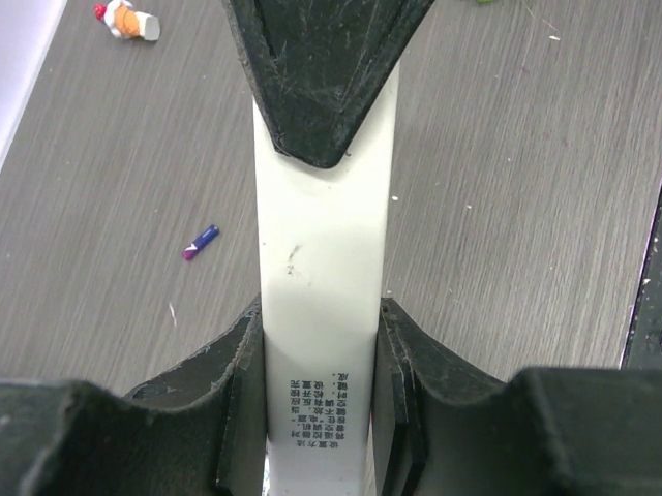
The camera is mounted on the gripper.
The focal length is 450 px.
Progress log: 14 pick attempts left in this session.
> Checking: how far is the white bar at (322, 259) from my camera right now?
The white bar at (322, 259) sits about 4.0 inches away.
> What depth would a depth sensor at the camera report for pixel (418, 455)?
It's 2.9 inches away.
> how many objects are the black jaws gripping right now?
The jaws are gripping one object.
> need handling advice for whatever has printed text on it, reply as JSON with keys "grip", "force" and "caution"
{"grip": "hold across its narrow width by the side edges", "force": "light to moderate", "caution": "looks like smooth plastic, so avoid slipping, bending it or scuffing the print"}
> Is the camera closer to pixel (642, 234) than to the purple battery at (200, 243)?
Yes.
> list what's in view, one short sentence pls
A long white piece with printed characters, black gripper parts, a small blue-purple cylinder that looks like a battery, an orange and white toy-like item, and a grey wood-look surface.
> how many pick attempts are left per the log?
14 pick attempts
